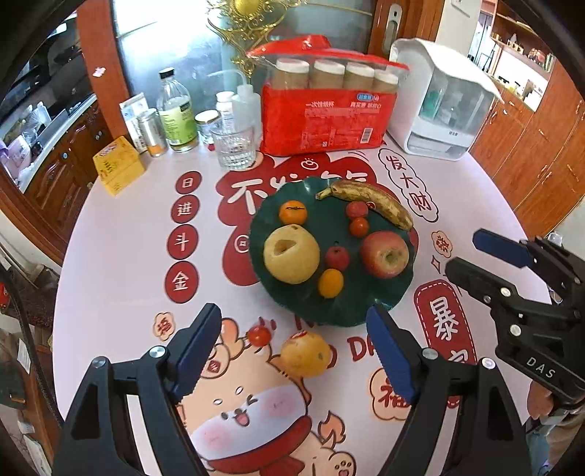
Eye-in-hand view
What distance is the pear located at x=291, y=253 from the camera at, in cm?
It's 25.4cm away.

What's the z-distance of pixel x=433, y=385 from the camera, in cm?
That's 5.4cm.

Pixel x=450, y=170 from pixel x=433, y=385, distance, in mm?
About 621mm, straight-line.

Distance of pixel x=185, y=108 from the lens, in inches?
It's roughly 14.1in from the lens.

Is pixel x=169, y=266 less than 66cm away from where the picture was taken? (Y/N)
Y.

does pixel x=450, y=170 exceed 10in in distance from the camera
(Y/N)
Y.

